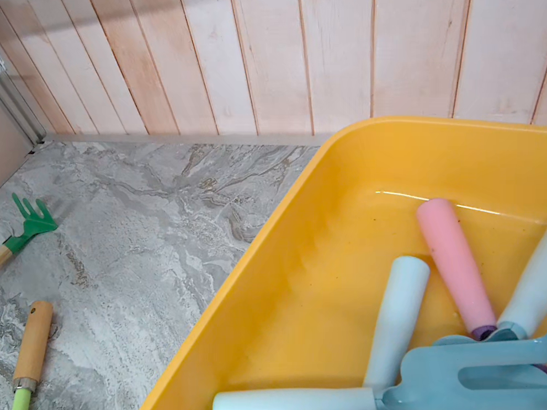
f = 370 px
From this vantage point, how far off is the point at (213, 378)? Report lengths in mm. It's roughly 237 millimetres from the lens.
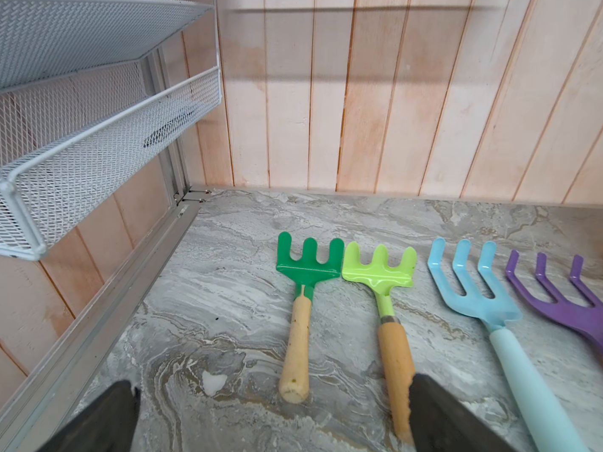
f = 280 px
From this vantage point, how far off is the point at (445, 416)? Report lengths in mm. It's roughly 79 millimetres from the lens.
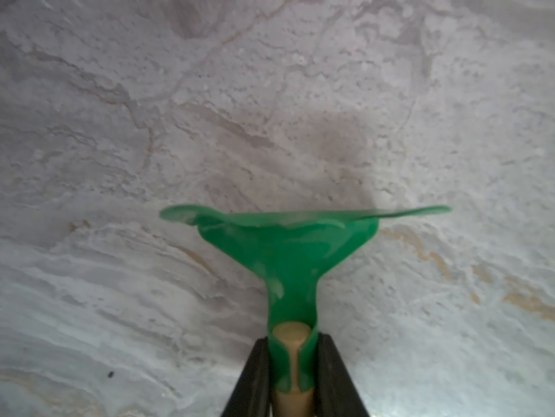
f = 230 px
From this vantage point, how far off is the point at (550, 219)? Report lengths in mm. It's roughly 83 millimetres from the lens.
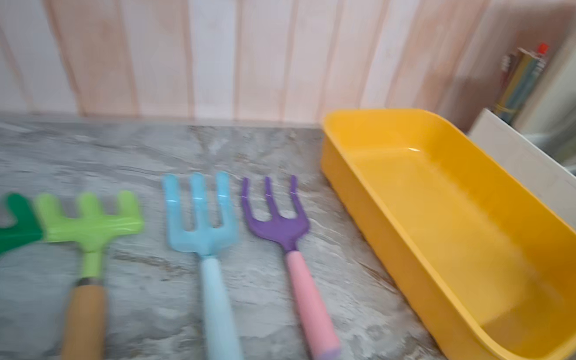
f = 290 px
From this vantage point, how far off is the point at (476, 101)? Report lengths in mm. It's roughly 629 millimetres from the lens.
